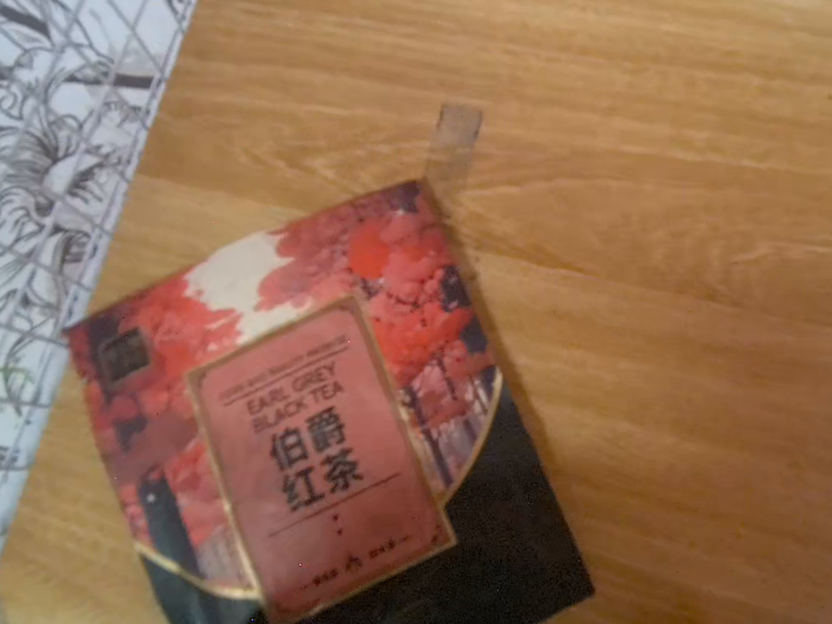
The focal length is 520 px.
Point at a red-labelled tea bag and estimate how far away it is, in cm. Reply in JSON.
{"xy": [317, 448], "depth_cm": 10.1}
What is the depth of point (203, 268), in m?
0.11
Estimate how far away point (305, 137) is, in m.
0.12
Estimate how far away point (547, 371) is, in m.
0.11
